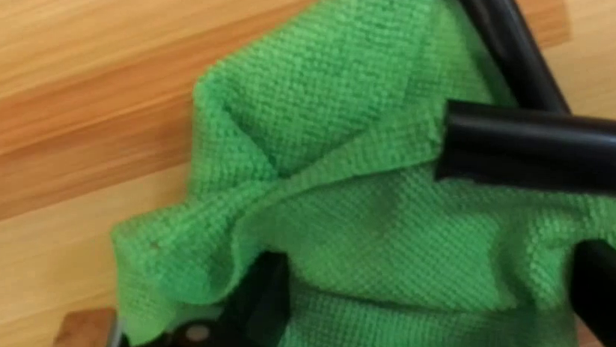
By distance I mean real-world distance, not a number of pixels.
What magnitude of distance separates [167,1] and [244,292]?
7.9 centimetres

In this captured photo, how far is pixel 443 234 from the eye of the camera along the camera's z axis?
0.146 m

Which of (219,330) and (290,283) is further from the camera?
(290,283)

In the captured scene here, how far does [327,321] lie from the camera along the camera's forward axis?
15.7cm

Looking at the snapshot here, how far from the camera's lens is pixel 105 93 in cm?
15.5

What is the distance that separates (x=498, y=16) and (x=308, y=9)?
0.048m

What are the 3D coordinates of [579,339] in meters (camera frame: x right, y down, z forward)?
(0.086, 0.053, 0.167)

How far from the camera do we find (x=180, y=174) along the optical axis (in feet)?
0.527

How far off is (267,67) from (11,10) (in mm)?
70

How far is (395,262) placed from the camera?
14.7 cm

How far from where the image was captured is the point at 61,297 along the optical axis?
0.172 m

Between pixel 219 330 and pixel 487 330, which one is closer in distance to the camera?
pixel 219 330

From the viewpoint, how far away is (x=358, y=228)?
0.149 meters

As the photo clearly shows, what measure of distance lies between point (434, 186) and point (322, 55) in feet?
0.145

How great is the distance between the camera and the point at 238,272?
0.150m

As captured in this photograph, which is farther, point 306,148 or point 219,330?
point 306,148

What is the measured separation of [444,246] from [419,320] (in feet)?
0.077

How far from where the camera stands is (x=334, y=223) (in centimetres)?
14.9

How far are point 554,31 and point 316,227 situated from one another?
0.275 feet

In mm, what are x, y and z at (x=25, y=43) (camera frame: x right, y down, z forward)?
(-75, -34, 152)

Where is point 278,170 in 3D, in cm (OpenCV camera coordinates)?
(-0.8, -0.1, 14.8)
